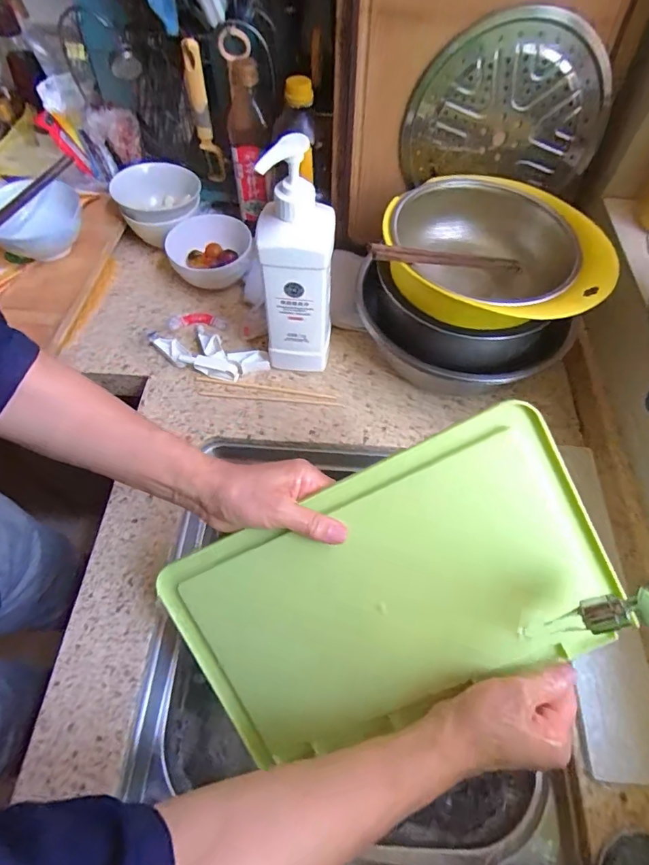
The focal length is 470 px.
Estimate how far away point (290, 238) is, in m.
0.507
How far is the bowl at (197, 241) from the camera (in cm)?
70.8
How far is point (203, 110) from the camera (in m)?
0.676
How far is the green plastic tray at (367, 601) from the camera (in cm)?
39.1
